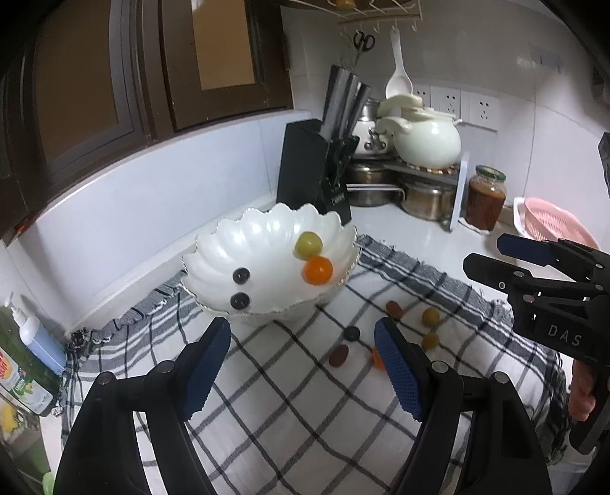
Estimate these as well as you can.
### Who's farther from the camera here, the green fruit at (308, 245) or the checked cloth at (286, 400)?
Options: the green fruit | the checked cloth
the green fruit

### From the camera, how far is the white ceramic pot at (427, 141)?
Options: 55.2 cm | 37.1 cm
37.1 cm

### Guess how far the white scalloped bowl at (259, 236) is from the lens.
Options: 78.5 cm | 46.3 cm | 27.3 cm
46.3 cm

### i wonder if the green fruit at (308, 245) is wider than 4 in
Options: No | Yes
No

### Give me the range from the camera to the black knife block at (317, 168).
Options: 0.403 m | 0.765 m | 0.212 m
0.403 m

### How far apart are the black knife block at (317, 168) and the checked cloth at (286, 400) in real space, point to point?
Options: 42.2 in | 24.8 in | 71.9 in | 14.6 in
14.6 in

